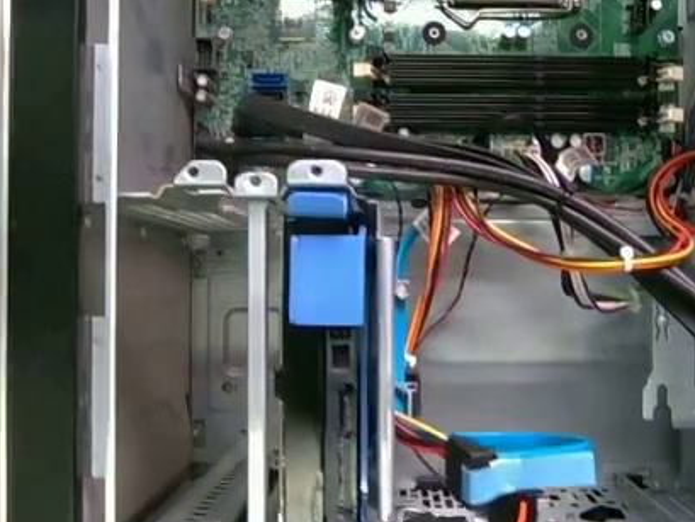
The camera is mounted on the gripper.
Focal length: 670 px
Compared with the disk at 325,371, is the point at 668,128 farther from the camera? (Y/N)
Y.
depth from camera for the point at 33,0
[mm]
Roughly 188 mm.
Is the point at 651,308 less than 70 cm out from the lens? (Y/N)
Y.
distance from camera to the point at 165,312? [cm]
Roughly 31.1 cm.
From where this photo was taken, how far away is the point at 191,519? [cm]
Roughly 24.4 cm.
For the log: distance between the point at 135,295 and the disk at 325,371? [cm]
Roughly 10.8 cm.
